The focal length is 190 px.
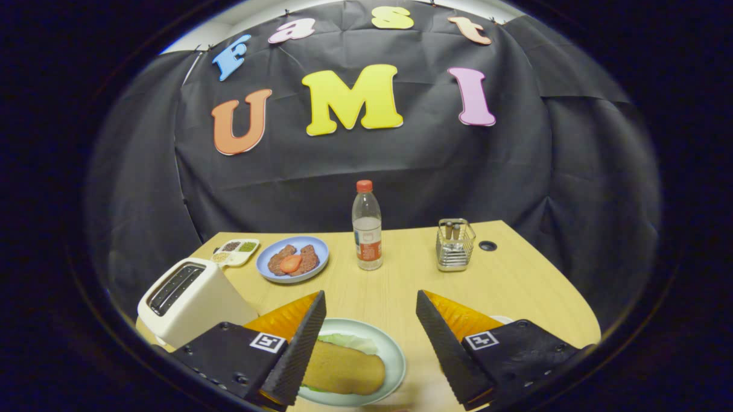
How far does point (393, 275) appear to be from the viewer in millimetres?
427

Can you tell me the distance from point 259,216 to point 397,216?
596mm

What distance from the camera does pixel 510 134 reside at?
603mm

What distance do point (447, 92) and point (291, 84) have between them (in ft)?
2.02

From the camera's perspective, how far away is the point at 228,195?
0.71 m

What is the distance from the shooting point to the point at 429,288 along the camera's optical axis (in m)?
0.37

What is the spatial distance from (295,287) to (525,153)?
40.35 inches

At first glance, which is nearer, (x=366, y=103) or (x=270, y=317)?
(x=270, y=317)

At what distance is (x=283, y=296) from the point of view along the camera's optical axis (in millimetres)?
363

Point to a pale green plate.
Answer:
(394,358)

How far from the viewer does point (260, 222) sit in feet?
2.52

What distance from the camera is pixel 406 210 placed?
759mm

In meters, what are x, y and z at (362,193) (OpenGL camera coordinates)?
(-0.009, 0.028, -0.394)

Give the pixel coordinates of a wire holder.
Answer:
[454, 245]

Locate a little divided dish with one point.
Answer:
(237, 252)

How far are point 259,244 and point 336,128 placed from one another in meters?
0.55

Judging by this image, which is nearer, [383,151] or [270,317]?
[270,317]

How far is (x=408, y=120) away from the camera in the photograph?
2.108 feet

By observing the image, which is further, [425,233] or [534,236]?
[534,236]

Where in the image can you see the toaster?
[186, 300]

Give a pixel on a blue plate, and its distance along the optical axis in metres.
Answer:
[319, 249], 0.530 metres

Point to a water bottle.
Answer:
[367,227]

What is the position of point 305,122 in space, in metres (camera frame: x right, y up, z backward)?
(-0.236, 0.367, -0.658)
